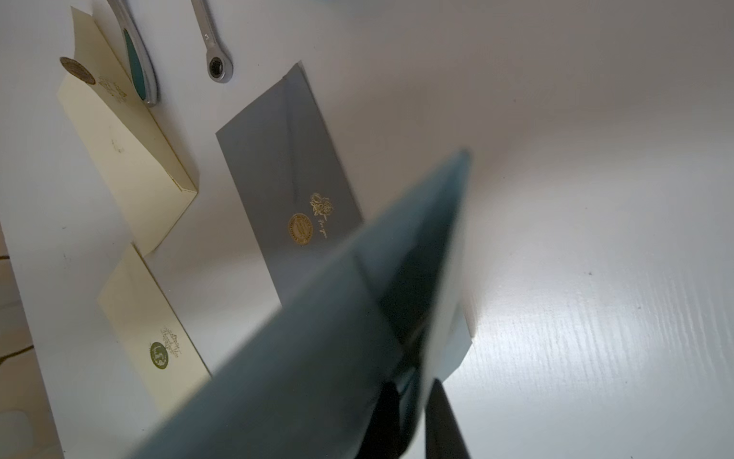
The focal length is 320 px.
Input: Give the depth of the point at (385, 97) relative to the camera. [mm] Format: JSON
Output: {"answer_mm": 236}
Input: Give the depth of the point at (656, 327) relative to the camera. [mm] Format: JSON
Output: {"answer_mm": 172}
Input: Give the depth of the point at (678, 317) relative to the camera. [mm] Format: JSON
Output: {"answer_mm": 166}
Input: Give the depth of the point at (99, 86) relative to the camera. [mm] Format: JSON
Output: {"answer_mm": 320}
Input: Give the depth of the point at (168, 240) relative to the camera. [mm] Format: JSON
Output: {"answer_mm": 379}
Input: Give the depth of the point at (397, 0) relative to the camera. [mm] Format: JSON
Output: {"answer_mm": 222}
